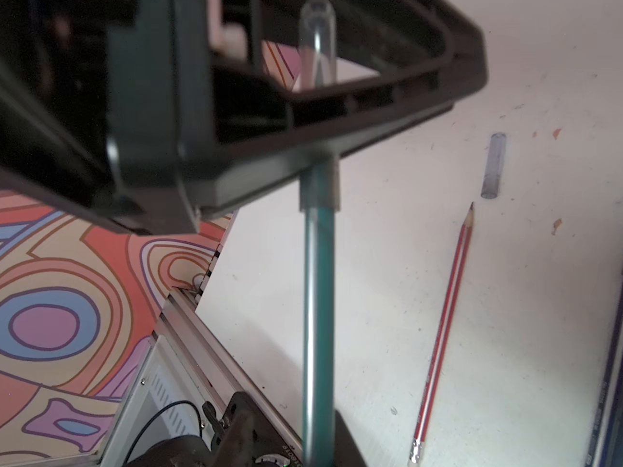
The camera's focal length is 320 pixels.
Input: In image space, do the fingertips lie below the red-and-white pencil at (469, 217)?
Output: yes
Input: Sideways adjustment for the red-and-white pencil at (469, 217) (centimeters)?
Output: right by 14
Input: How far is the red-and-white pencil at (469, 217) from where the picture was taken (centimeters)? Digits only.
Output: 25
